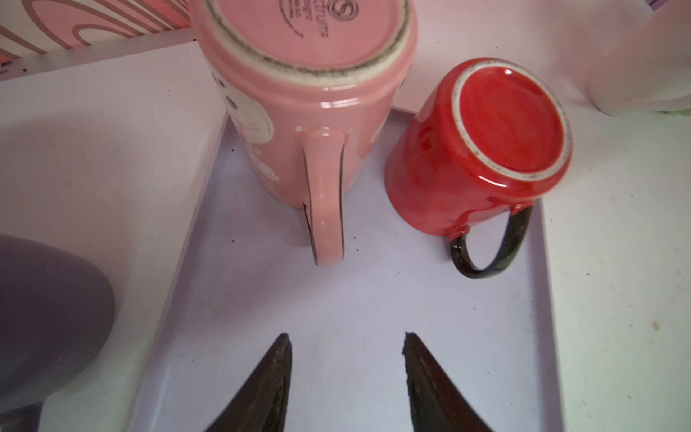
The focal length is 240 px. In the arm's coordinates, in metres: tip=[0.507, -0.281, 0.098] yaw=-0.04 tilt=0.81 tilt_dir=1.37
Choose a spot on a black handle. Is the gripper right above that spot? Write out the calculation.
Black handle: at (514, 237)
Spot straight below the gripper: (326, 330)
Gap right in the picture: about 0.099 m
Gap up in the picture: about 0.049 m
Picture right, in the arm's axes = (cos(yaw), sin(yaw)) = (cos(-0.04), sin(-0.04)) = (0.999, -0.040)
Picture up, in the arm's axes = (-sin(yaw), cos(yaw)) = (0.040, 0.999)
Move = gap right * picture right + gap up * picture up = 0.099 * (0.999, -0.040) + 0.049 * (0.040, 0.999) = (0.101, 0.045) m
Goal = tip + move = (0.507, -0.281) + (0.101, 0.045) = (0.608, -0.236) m
Length of the move = sqrt(0.101^2 + 0.045^2) = 0.111 m
Lined up (within 0.02 m)? 0.111 >= 0.02, so no
